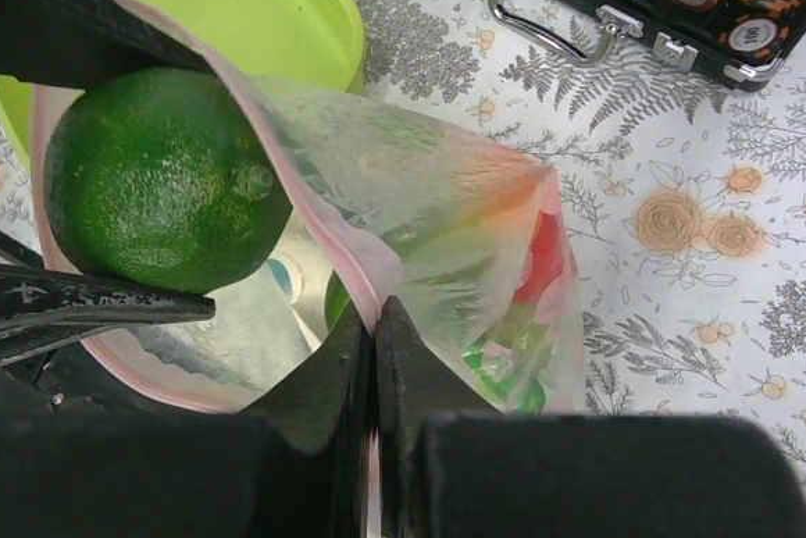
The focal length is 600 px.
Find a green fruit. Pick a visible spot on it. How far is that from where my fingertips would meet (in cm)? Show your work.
Where the fingertips would meet: pixel (374, 307), depth ~ 14.9 cm
Green fruit: pixel (166, 199), depth ~ 13.7 cm
Forward = object depth - fingertip depth = 13.7 - 14.9 = -1.2 cm
Right of the fingertips ~ -4.8 cm
Down from the fingertips ~ -2.6 cm
Distance = sqrt(forward**2 + right**2 + down**2) = sqrt((-1.2)**2 + (-4.8)**2 + (-2.6)**2) = 5.6 cm
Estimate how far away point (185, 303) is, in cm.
15.8
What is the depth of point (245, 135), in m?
0.143
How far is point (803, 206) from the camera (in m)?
0.387
